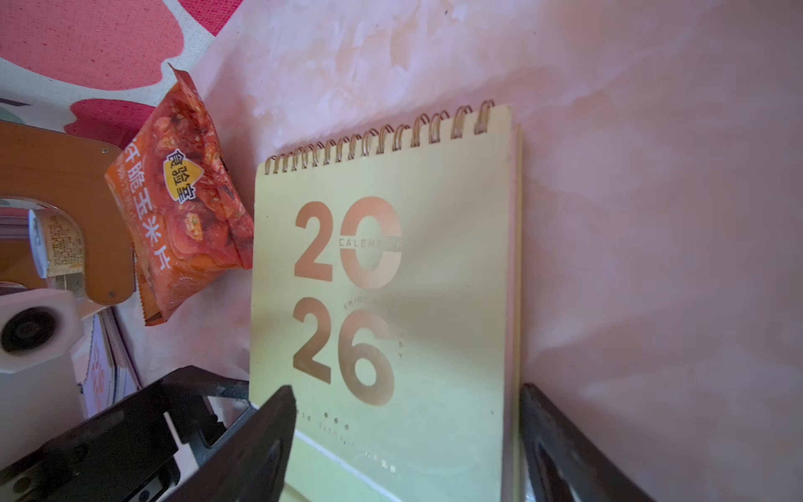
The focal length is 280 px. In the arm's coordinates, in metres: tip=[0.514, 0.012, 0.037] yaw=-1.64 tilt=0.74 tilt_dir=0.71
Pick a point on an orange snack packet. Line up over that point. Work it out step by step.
Orange snack packet: pixel (188, 218)
Going straight down, the gripper lands at: (411, 397)
Error right in the picture ≈ -0.148 m
Error up in the picture ≈ 0.067 m
Picture right, in the arm's axes = (cos(yaw), sin(yaw)) = (cos(-1.64), sin(-1.64)) = (-0.069, -0.998)
Picture up, in the arm's axes = (-sin(yaw), cos(yaw)) = (0.998, -0.069)
Move = error right * picture right + error up * picture up = -0.148 * (-0.069, -0.998) + 0.067 * (0.998, -0.069) = (0.077, 0.143) m
New position = tip + move = (0.514, 0.012) + (0.077, 0.143) = (0.591, 0.155) m
Length of the move = sqrt(0.077^2 + 0.143^2) = 0.162 m
Already lined up (within 0.02 m)? 0.162 >= 0.02, so no
